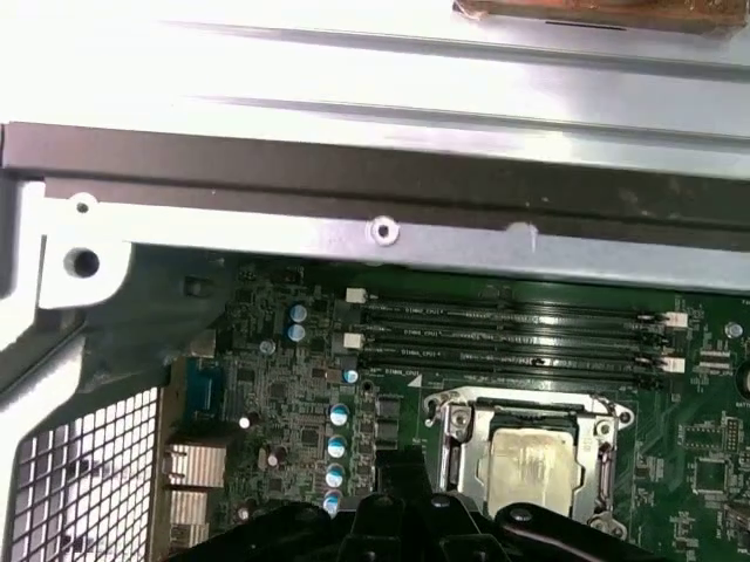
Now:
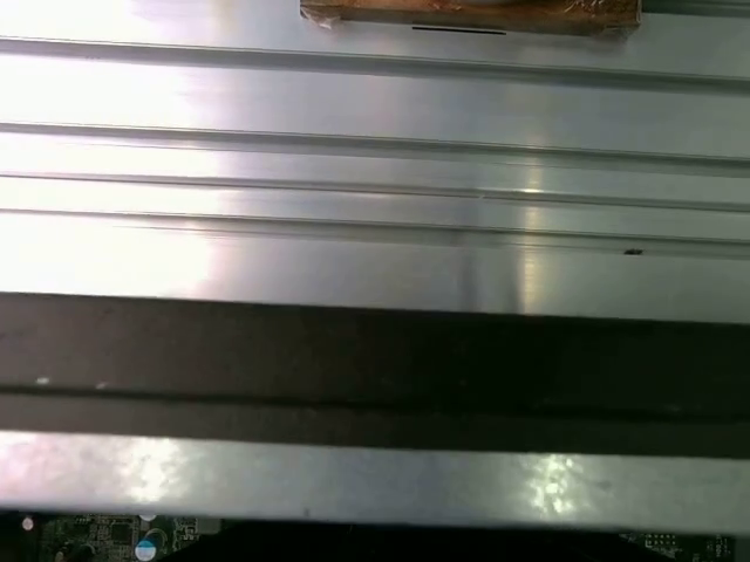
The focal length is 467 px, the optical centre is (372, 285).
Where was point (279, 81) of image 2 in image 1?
[426, 64]
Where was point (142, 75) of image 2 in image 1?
[306, 54]
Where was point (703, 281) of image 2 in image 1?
out of view
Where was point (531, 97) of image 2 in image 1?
[642, 87]
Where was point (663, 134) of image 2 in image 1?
out of view
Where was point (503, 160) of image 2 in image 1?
[614, 142]
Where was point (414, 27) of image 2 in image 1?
[547, 22]
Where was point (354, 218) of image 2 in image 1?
hidden
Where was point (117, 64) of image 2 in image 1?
[285, 44]
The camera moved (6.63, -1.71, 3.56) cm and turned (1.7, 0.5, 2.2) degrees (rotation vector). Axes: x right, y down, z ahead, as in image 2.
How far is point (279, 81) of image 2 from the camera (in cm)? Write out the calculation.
In image 1: (426, 64)
Lens distortion: small
Corrected for the turn = (426, 64) rotated by (-1.7, -0.5, -2.2) degrees = (413, 79)
Parallax in x = 413 - 279 = 134 px
Pixels from centre = 413 - 372 = 41 px
Depth = (focal length * move right - pixels from centre * move ahead) / parallax = (467 * 6.63 - 41 * 3.56) / 134 = (3096.21 - 145.96) / 134 = 2950.25 / 134 = 22.0 cm
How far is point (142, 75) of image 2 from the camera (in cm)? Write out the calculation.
In image 1: (306, 54)
Lens distortion: small
Corrected for the turn = (306, 54) rotated by (-1.7, -0.5, -2.2) degrees = (294, 73)
Parallax in x = 294 - 142 = 152 px
Pixels from centre = 294 - 372 = -78 px
Depth = (focal length * move right - pixels from centre * move ahead) / parallax = (467 * 6.63 - (-78) * 3.56) / 152 = (3096.21 - (-277.68)) / 152 = 3373.89 / 152 = 22.2 cm
